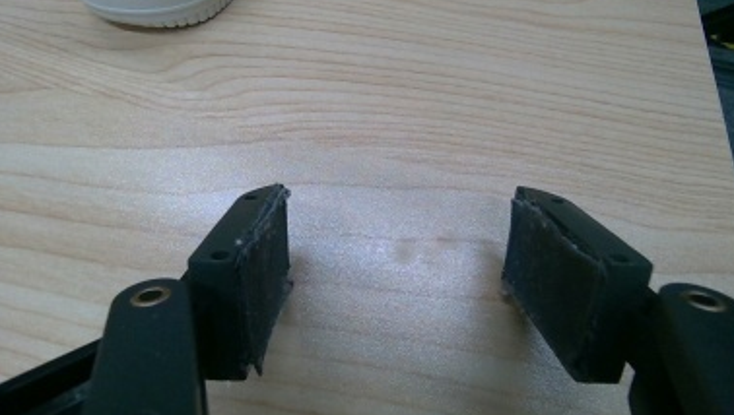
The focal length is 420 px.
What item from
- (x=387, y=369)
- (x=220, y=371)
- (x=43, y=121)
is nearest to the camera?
(x=220, y=371)

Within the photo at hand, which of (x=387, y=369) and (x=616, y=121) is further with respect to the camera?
(x=616, y=121)

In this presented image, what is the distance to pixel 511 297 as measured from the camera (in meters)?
0.105

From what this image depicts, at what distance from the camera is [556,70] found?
143 mm

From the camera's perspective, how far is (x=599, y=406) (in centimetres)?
9.3

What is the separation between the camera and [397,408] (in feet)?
0.303

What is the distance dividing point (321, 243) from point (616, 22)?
0.138m

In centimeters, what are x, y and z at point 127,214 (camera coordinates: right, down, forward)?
(-6.5, 0.2, 11.4)

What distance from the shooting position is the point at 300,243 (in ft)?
0.364

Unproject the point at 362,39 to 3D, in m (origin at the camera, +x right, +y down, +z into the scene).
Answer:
(-0.002, -0.059, 0.149)

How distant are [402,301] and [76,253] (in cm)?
8.5

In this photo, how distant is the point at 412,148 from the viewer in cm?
12.6

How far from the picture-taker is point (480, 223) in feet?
0.375

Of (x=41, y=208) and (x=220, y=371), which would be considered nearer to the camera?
(x=220, y=371)

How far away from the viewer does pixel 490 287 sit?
106 mm

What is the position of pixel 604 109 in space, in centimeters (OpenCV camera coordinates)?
(7.6, -3.1, 13.4)

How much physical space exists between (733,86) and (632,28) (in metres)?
0.821

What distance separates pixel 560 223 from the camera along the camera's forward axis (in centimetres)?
7.7

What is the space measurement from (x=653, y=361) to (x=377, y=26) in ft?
0.434

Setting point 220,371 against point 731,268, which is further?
point 731,268

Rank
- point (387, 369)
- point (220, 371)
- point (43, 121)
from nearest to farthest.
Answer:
point (220, 371) → point (387, 369) → point (43, 121)

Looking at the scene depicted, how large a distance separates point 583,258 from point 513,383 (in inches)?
1.63
